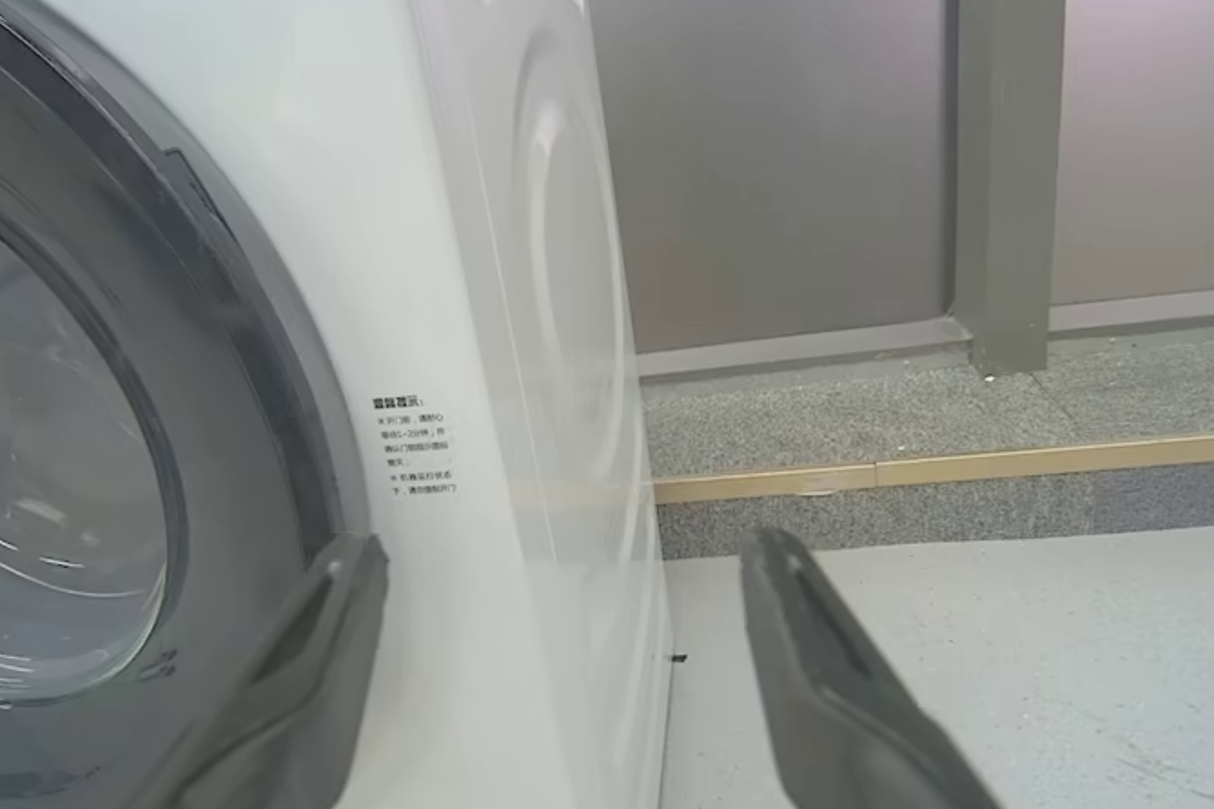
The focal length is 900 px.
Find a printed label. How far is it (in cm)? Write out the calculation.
Position in the image: (412, 425)
Edges: (409, 394), (422, 497)
Apparent span = √((422 - 409)² + (497 - 394)²) = 104 px
Actual span ≈ 4.8 cm
Depth = focal length × actual span / apparent span = 900 × 4.8 / 104 = 41.5 cm
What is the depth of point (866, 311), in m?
1.326
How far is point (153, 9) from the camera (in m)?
0.336
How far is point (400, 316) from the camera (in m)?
0.374
